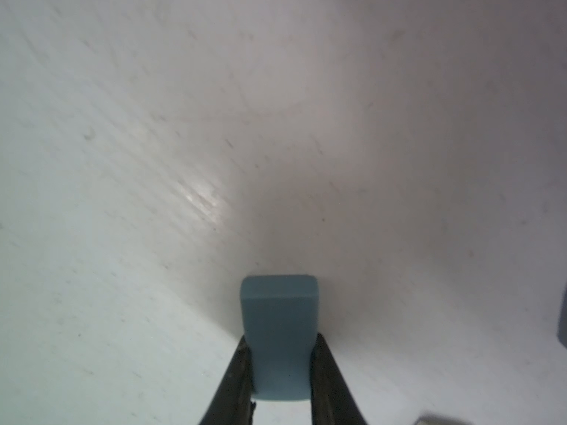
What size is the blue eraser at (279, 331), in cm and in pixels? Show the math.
Real size ≈ 4.5 cm
Opposite edges: (279, 275), (279, 400)
Apparent size = 400 - 275 = 125 px
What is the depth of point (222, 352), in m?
0.10
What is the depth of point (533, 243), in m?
0.08
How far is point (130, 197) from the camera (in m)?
0.07
